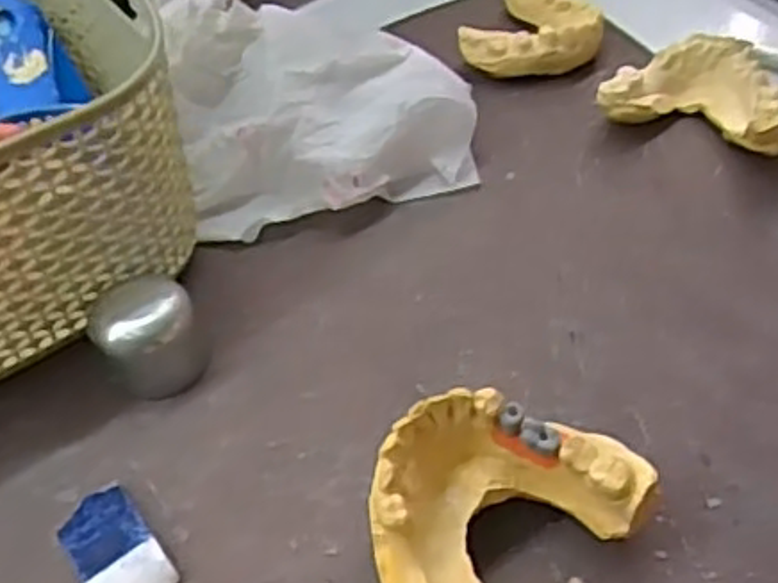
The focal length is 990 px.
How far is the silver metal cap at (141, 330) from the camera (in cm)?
29.8
